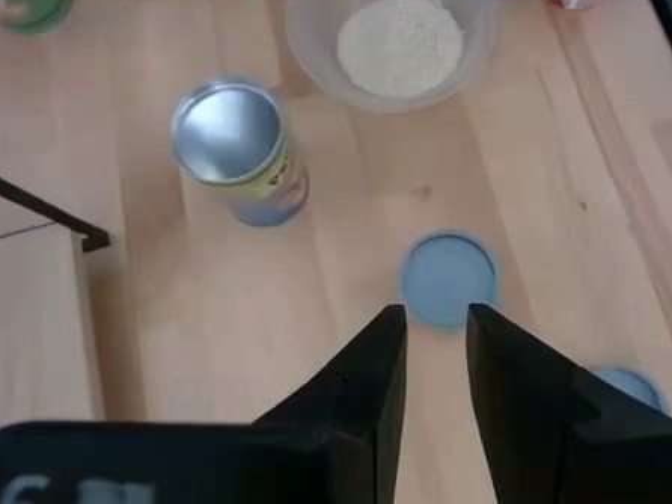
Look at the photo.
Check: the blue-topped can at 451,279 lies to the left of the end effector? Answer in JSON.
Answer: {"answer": false}
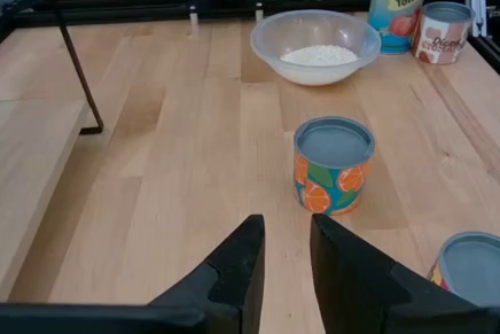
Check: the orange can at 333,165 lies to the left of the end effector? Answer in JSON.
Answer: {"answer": false}
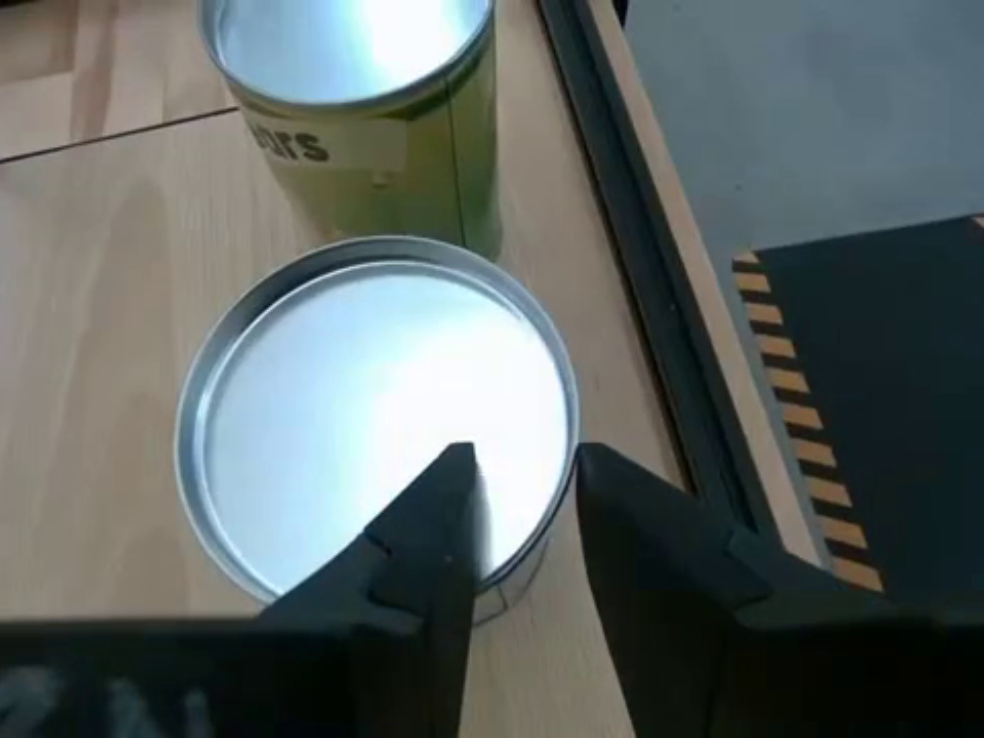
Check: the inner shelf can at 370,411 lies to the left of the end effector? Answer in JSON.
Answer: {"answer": true}
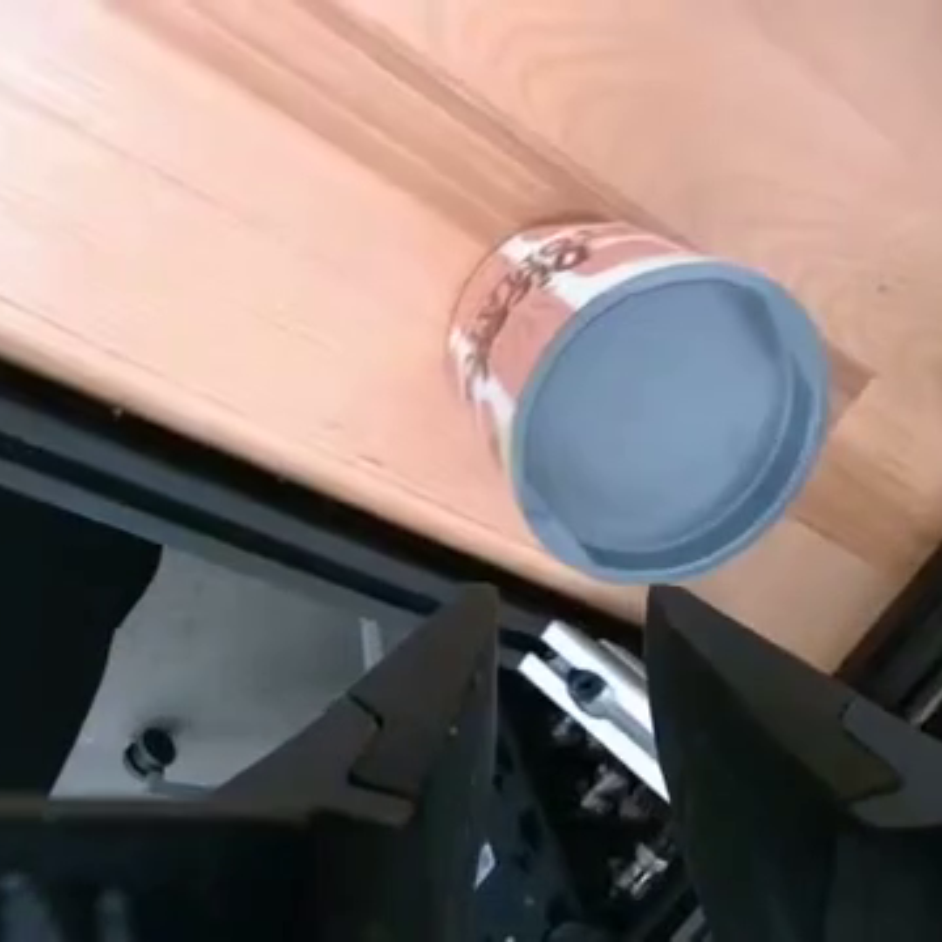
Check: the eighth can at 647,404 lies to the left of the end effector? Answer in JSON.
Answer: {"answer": false}
